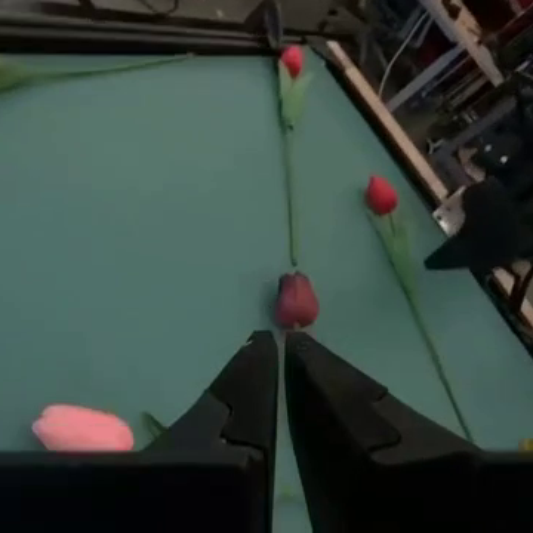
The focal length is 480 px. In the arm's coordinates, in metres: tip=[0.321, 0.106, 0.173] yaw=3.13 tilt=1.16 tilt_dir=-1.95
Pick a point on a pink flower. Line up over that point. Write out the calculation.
Pink flower: pixel (74, 428)
Spot straight below the gripper: (19, 503)
Gap right in the picture ≈ 0.008 m
Gap up in the picture ≈ 0.028 m
Picture right, in the arm's axes = (cos(yaw), sin(yaw)) = (cos(3.13), sin(3.13)) = (-1.000, 0.012)
Picture up, in the arm's axes = (-sin(yaw), cos(yaw)) = (-0.012, -1.000)
Move = gap right × picture right + gap up × picture up = 0.008 × (-1.000, 0.012) + 0.028 × (-0.012, -1.000) = (-0.008, -0.028) m
New position = tip + move = (0.321, 0.106) + (-0.008, -0.028) = (0.313, 0.078) m
Distance to move = √((-0.008)² + (-0.028)²) = 0.029 m
Lined up before the move (within 0.02 m)? 0.029 ≥ 0.02, so no
